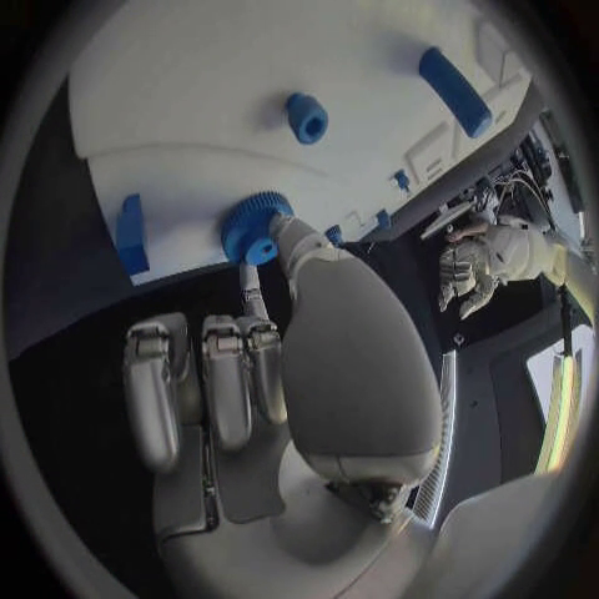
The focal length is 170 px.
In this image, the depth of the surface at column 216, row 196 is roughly 8.2cm.
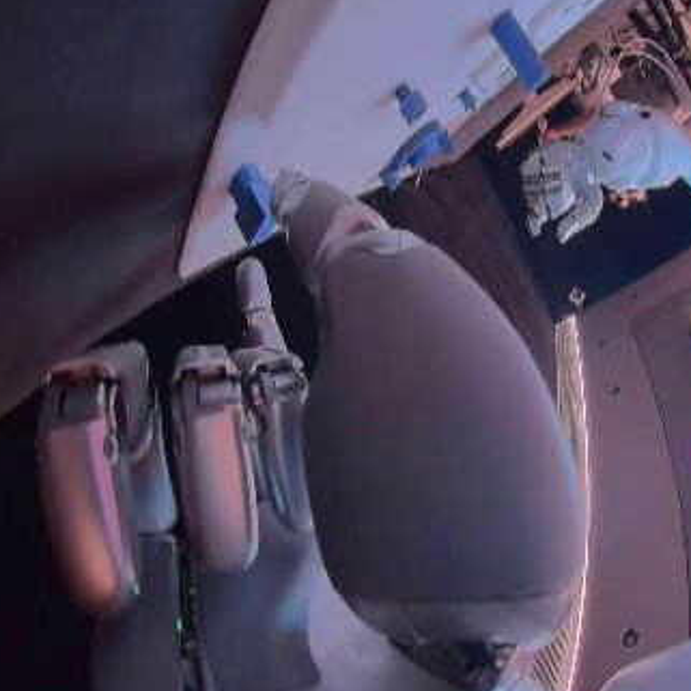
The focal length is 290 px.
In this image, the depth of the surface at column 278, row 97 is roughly 7.8cm.
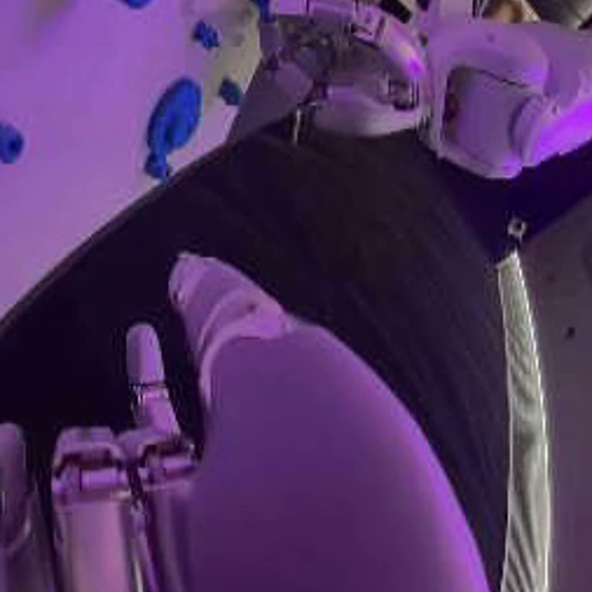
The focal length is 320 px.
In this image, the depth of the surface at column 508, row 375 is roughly 182.0cm.
